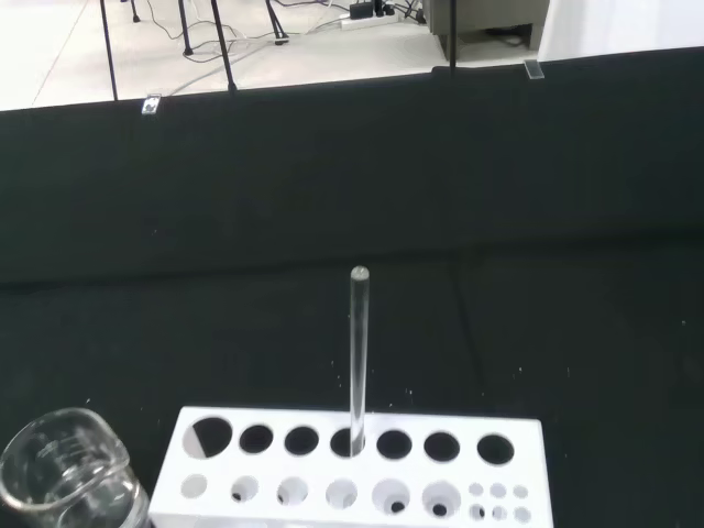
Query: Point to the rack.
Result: (x=350, y=468)
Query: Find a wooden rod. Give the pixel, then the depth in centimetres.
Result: Can't see any wooden rod
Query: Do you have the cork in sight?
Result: No
